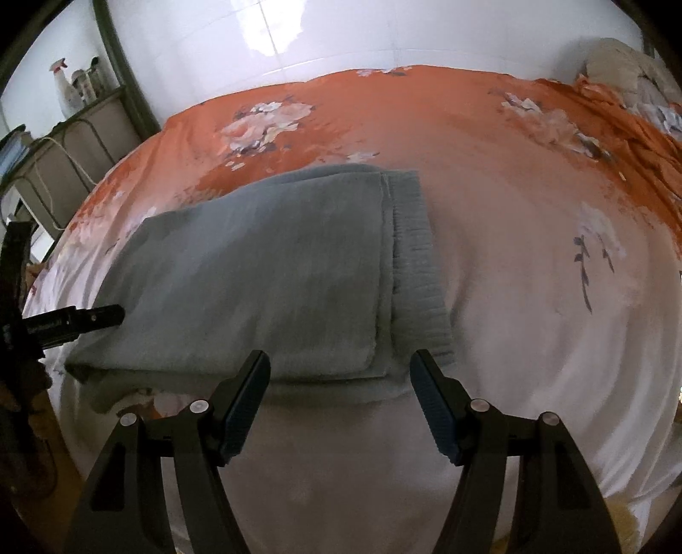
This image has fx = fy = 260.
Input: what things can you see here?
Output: folded grey fabric, floral sheet, black grippers, white wall, spray bottle
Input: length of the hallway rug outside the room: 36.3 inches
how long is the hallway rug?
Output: the hallway rug is 36.3 inches long.
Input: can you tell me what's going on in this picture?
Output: a folded grey piece of fabric with a ribbed edge lies on a bed with an orange and white floral sheet, with black gripper jaws in front of it.
Input: How far into the scene is the point at (255, 272), counting from the camera?
Output: Maybe 166 millimeters.
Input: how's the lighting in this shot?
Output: a bit dim, with a bright reflection on the wall
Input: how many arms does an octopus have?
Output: an octopus has eight arms.
